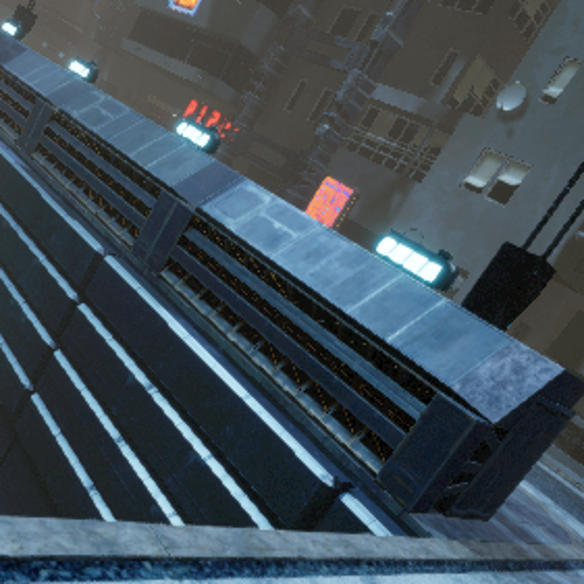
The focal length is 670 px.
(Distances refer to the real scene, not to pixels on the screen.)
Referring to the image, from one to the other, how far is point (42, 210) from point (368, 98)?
14.1 m

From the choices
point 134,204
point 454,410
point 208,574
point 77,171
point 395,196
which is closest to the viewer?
point 208,574

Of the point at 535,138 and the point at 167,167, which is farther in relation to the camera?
the point at 535,138

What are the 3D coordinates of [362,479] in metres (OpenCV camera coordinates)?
(0.73, 2.07, 7.25)

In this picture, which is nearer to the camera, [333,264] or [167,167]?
[333,264]

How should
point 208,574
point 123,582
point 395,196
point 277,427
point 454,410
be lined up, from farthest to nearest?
point 395,196 → point 277,427 → point 454,410 → point 208,574 → point 123,582

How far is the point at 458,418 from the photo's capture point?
22.5ft

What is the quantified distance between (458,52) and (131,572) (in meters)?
25.2

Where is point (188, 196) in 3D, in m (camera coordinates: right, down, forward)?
(-1.77, -1.51, 11.00)

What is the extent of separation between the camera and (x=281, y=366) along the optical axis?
850cm

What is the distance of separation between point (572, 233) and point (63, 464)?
15261 mm

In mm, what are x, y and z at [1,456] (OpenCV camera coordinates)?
(-5476, 3092, 11555)

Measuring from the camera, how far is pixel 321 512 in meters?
7.15

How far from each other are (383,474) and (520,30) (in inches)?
917

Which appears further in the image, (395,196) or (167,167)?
(395,196)

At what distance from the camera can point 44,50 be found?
4609cm

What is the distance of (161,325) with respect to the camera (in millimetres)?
9392

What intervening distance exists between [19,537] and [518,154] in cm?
2045

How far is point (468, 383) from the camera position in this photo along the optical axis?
7.15 metres

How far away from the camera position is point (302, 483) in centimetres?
718

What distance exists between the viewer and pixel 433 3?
26905mm

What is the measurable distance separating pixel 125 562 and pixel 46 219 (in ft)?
33.3

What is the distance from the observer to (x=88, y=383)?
10.4 metres
